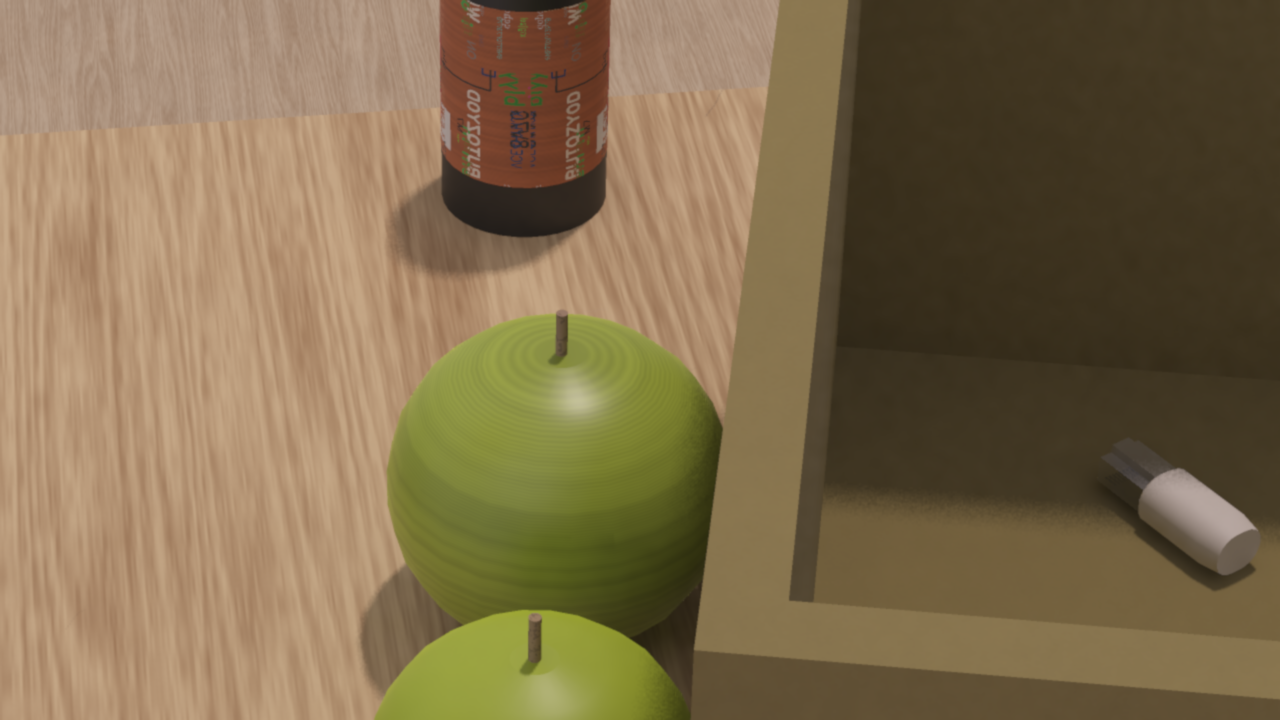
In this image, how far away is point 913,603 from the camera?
0.744 metres

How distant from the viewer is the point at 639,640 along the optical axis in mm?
737

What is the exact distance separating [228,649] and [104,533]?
5.0 centimetres

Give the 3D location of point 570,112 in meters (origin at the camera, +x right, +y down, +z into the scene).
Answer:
(-0.017, -0.061, 0.845)

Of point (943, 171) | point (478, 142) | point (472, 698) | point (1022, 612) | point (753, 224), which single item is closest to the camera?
point (753, 224)

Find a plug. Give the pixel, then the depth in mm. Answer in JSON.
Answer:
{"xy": [1180, 507], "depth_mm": 756}

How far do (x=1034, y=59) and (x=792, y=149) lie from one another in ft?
0.966

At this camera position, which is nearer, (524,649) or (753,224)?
(753,224)

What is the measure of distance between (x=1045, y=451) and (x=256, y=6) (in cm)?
208.2

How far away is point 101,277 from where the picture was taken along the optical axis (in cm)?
84.3

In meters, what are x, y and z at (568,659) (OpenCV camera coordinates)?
(-0.013, 0.056, 0.639)

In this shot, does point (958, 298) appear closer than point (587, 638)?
No

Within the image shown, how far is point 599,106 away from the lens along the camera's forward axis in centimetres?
85.4

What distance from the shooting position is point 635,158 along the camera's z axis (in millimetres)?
894

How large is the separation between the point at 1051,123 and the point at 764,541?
38.2 centimetres

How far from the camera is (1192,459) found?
0.789m

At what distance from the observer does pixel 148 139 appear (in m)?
0.896

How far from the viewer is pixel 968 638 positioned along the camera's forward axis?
0.400 meters
